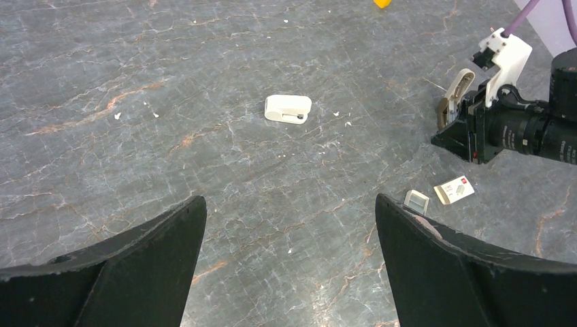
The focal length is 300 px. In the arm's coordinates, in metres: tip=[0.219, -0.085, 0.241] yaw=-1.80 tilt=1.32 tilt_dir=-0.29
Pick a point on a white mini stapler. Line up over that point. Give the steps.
White mini stapler: pixel (287, 108)
Spot straight below the gripper: (251, 258)
Error right in the picture: about 0.039 m
Error up in the picture: about 0.202 m
Picture right, in the arm's axes = (cos(yaw), sin(yaw)) = (cos(-1.80), sin(-1.80)) = (-0.227, -0.974)
Picture up, in the arm's axes = (-sin(yaw), cos(yaw)) = (0.974, -0.227)
Move = error right * picture right + error up * picture up = 0.039 * (-0.227, -0.974) + 0.202 * (0.974, -0.227) = (0.188, -0.084) m
New position = tip + move = (0.219, -0.085) + (0.188, -0.084) = (0.407, -0.169) m
Distance to move = sqrt(0.188^2 + (-0.084)^2) = 0.206 m
Lined up before moving (within 0.02 m)? 0.206 >= 0.02, so no
